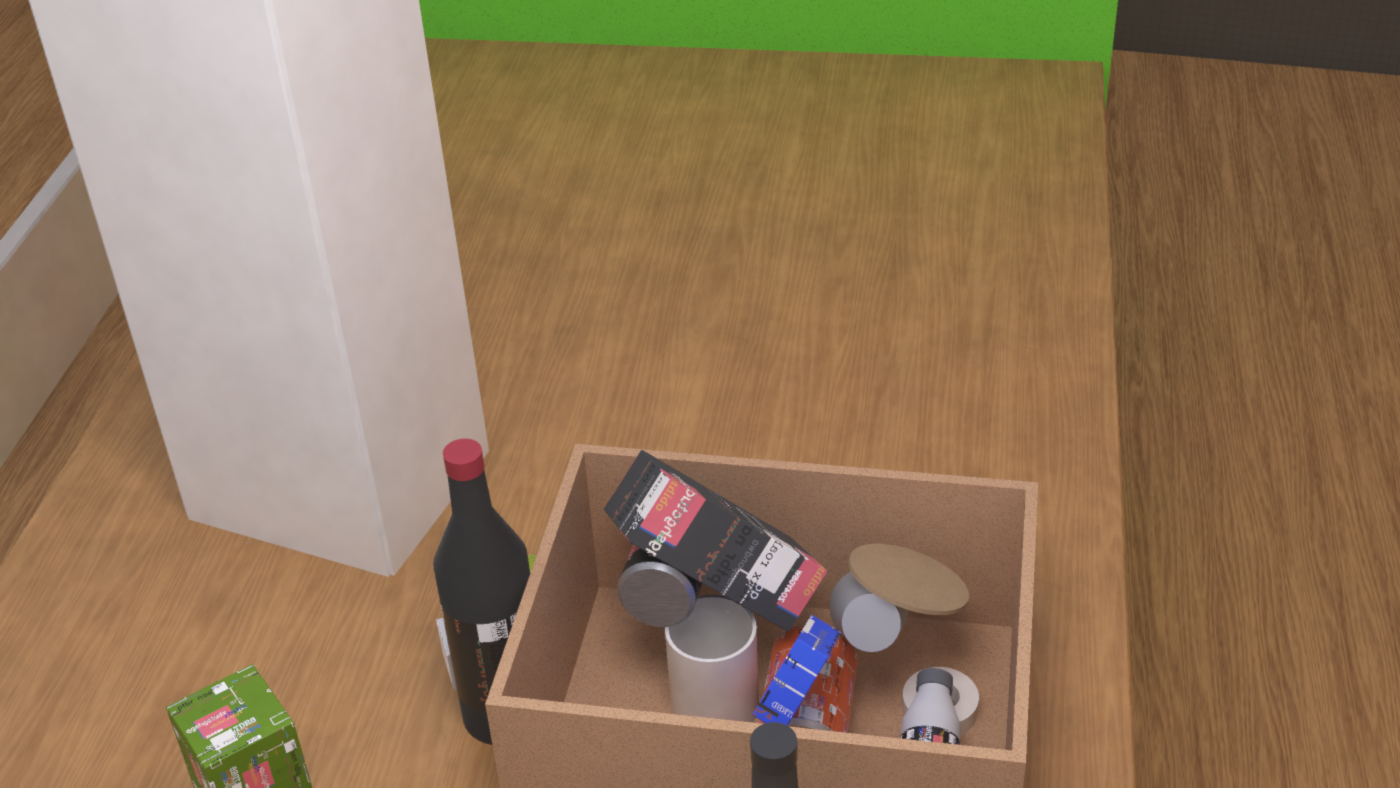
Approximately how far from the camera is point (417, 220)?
1588mm

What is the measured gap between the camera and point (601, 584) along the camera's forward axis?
1.664 metres

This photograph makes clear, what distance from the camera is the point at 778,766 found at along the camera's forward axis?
1131 millimetres

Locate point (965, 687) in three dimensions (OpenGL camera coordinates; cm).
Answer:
(22.7, -25.1, -152.9)

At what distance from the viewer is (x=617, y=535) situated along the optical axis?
1619 millimetres

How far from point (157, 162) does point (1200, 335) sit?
77.09 inches

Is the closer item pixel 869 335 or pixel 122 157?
pixel 122 157

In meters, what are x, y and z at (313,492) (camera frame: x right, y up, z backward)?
(-0.358, -0.091, -1.659)

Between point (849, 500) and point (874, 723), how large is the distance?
19.1cm

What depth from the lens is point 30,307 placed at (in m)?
2.878

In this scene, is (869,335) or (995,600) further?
(869,335)

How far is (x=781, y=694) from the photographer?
1.365 metres

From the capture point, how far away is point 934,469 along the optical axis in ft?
5.830

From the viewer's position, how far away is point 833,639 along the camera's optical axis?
1.408m

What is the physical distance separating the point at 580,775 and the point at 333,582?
0.419 metres

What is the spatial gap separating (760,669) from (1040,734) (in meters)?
0.248

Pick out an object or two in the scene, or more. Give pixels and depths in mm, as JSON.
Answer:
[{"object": "coaster", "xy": [908, 579], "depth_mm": 1474}, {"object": "bottle", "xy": [477, 582], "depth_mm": 1409}]

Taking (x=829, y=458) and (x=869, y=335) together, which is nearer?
(x=829, y=458)
